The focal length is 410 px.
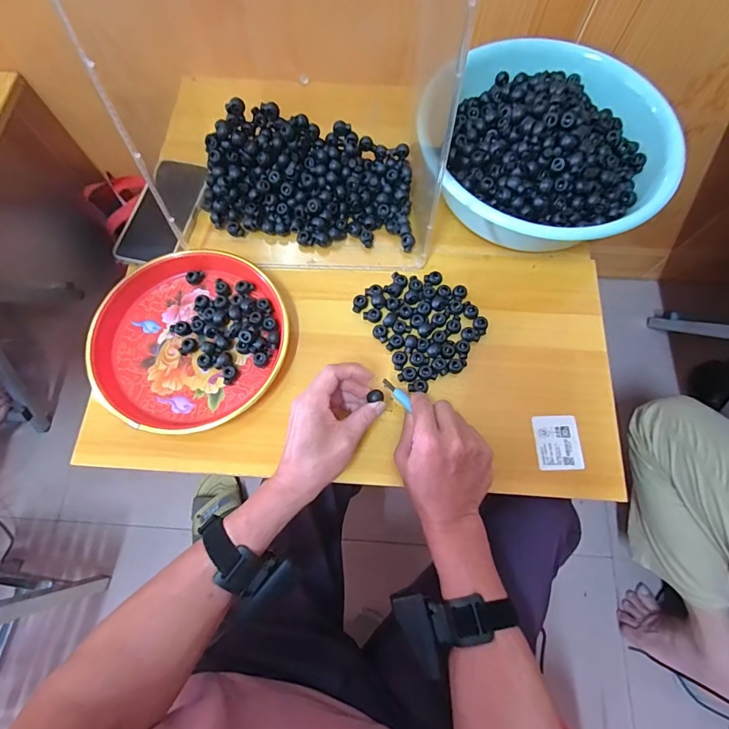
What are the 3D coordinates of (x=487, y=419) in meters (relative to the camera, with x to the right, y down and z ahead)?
(0.137, 0.062, 0.455)

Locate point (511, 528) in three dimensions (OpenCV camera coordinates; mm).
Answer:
(156, 174, 429)

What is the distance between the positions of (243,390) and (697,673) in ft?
2.769

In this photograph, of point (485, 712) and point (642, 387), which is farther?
point (642, 387)

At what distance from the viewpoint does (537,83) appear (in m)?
0.465

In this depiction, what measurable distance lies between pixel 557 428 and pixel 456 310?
175 millimetres

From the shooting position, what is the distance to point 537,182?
438mm

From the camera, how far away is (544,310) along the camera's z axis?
1.589 ft

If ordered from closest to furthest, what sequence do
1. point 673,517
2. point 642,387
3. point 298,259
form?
point 298,259 → point 673,517 → point 642,387

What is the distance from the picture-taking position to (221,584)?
344mm

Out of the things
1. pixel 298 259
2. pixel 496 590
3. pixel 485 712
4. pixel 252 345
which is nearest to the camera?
pixel 485 712

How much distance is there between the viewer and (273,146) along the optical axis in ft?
1.590

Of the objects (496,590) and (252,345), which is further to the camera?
(252,345)

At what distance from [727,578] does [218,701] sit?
728 millimetres

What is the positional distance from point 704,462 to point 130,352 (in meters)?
0.800

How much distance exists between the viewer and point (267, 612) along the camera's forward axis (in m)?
0.394

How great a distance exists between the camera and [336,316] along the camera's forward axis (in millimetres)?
491

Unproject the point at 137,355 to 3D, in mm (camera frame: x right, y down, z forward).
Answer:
(-265, -11, 474)

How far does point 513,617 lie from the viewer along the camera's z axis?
35.2 cm

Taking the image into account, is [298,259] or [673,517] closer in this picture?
[298,259]

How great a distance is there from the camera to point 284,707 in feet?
1.159

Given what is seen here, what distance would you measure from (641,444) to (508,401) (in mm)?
387

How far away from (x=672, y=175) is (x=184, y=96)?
0.620 metres
